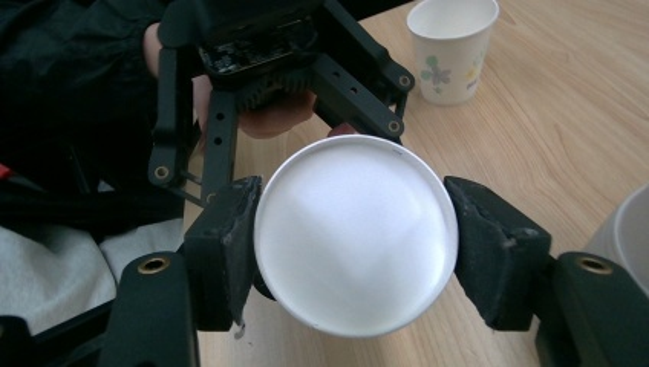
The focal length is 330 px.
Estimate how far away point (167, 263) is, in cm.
6.8
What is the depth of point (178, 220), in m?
0.362
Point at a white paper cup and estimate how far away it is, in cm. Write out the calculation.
Location: (357, 222)
Endpoints: (283, 164), (427, 308)
Span in pixels = √((427 - 283)² + (308 - 164)²) = 204 px
Physical span ≈ 5.1 cm
Distance = focal length · physical span / span in pixels = 330 · 5.1 / 204 = 8.2 cm
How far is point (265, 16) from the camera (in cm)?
11.8
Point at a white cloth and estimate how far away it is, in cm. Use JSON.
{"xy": [60, 271], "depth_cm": 28.5}
